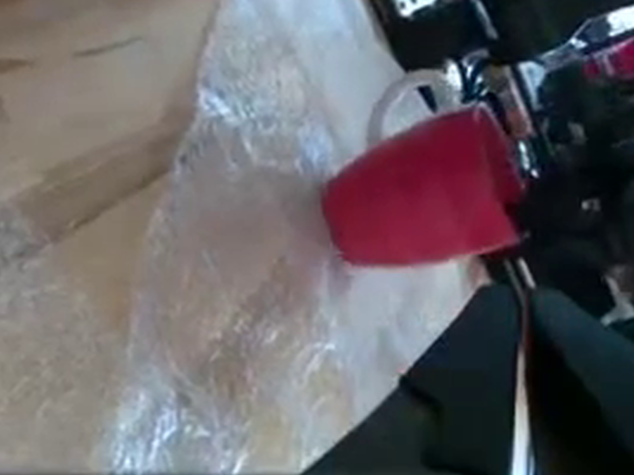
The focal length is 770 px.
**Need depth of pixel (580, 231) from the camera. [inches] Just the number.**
17

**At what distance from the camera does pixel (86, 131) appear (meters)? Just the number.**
0.30

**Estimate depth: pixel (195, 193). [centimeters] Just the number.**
35

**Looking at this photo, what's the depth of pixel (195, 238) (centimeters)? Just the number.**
34

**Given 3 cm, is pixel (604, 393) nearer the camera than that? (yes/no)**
No.

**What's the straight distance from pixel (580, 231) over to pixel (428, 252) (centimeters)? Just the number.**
9

